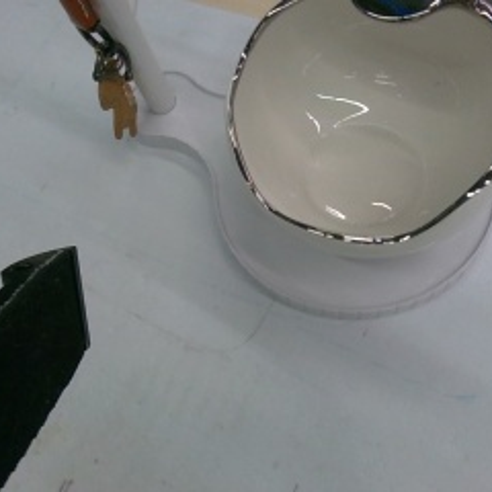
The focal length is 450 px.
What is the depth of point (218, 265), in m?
0.280
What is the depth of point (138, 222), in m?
0.300
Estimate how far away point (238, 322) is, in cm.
26.4
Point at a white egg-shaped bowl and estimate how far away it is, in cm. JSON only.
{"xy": [380, 99], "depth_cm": 25.5}
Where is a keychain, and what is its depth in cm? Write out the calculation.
Position in the image: (113, 76)
Edges: (93, 70), (128, 57)
Size in the image = √((128 − 93)² + (70 − 57)²) = 37 px
True size ≈ 2.2 cm
Distance = focal length × true size ÷ size in the image = 450 × 2.2 ÷ 37 = 26.8 cm
